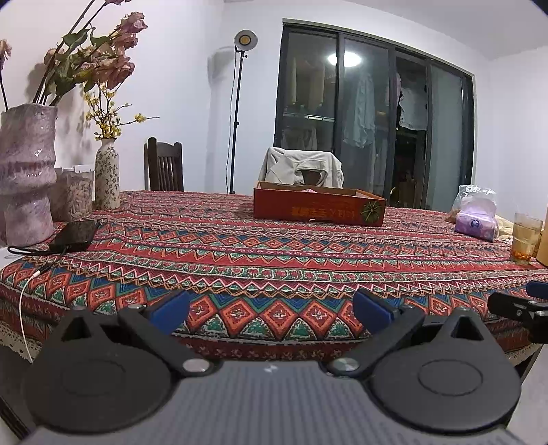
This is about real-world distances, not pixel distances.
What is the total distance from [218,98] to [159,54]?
1.140 m

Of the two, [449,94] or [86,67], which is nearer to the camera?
[86,67]

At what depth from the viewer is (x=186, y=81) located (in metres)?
1.360

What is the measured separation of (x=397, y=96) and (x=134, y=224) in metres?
2.731

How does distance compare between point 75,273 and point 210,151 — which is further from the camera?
point 210,151

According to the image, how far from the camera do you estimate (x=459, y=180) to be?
7.617ft

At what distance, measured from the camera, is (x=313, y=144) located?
236.0 cm

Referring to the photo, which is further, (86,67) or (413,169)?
(413,169)

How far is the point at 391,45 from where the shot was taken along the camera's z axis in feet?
6.338

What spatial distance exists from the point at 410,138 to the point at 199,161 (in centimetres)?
274.8

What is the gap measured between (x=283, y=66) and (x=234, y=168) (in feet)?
3.573

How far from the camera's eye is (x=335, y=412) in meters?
0.043

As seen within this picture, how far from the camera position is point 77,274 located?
0.239 metres

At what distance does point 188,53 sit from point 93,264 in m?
1.552

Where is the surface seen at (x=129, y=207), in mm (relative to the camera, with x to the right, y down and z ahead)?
(-370, -55, 594)

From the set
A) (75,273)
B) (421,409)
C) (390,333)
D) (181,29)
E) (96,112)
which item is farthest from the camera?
(181,29)

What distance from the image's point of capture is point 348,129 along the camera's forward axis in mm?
2376

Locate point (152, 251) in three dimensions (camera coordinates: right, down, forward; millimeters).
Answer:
(-172, 33, 339)

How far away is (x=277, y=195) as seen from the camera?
1.896ft

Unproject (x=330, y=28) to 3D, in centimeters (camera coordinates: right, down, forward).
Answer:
(56.5, -193.4, 187.6)

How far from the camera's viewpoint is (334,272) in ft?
1.049

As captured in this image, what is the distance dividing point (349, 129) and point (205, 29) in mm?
1658

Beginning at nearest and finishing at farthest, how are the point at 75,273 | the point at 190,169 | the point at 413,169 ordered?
the point at 75,273
the point at 190,169
the point at 413,169
